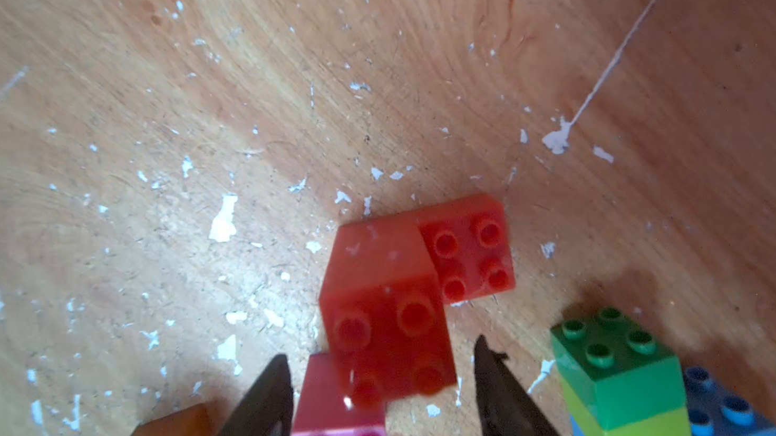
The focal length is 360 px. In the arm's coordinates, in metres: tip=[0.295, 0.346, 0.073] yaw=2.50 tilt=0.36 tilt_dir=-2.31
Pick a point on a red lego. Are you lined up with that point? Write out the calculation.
Red lego: at (382, 304)
Where the gripper would land: (387, 374)
Offset right in the picture: about -0.002 m
Offset up in the picture: about 0.019 m
Picture right, in the arm's axes = (cos(yaw), sin(yaw)) = (cos(2.50), sin(2.50)) = (-0.801, 0.598)
Picture up, in the arm's axes = (-sin(yaw), cos(yaw)) = (-0.598, -0.801)
Move = offset right * picture right + offset up * picture up = -0.002 * (-0.801, 0.598) + 0.019 * (-0.598, -0.801) = (-0.010, -0.016) m
Target = tip + move = (0.295, 0.346) + (-0.010, -0.016) = (0.285, 0.330) m
Length of the move = sqrt((-0.010)^2 + (-0.016)^2) = 0.019 m
Lined up (within 0.02 m)? 0.019 < 0.02, so yes
